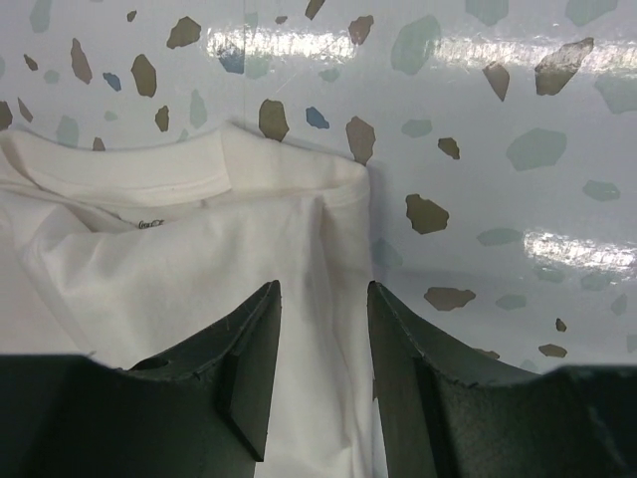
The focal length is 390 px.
How far away is the white cloth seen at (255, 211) from the hand's fingertips?
Answer:
0.047 meters.
